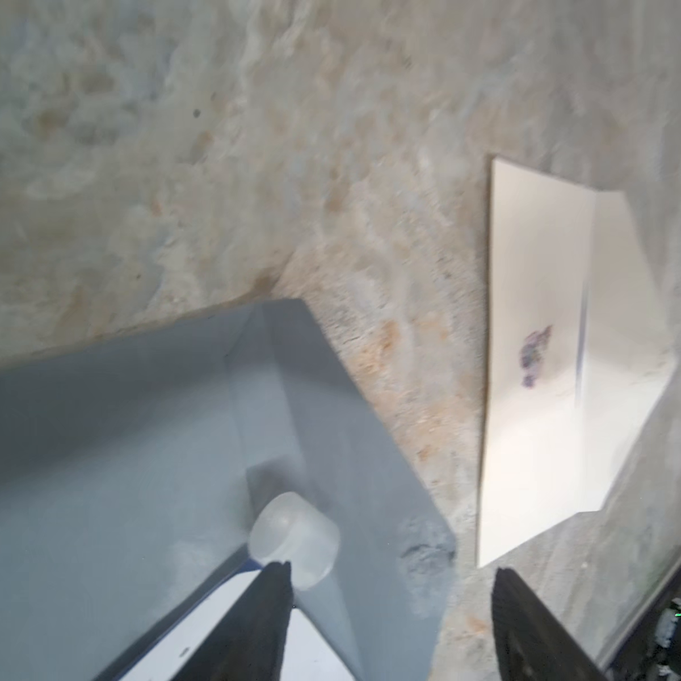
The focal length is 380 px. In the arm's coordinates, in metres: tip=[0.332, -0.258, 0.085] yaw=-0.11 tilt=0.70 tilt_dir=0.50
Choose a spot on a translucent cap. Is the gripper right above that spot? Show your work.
Translucent cap: at (293, 539)
Going straight down, the gripper lands at: (281, 482)
Offset right in the picture ~ 0.004 m
Offset up in the picture ~ -0.023 m
Picture right, in the arm's axes = (cos(yaw), sin(yaw)) = (cos(-0.11), sin(-0.11)) = (0.994, -0.110)
Picture up, in the arm's axes = (-sin(yaw), cos(yaw)) = (0.110, 0.994)
Move = offset right * picture right + offset up * picture up = 0.004 * (0.994, -0.110) + (-0.023) * (0.110, 0.994) = (0.001, -0.023) m
Goal = tip + move = (0.332, -0.258) + (0.001, -0.023) = (0.333, -0.281) m
Length of the move = sqrt(0.001**2 + (-0.023)**2) = 0.023 m
Lined up (within 0.02 m)? 0.023 >= 0.02, so no
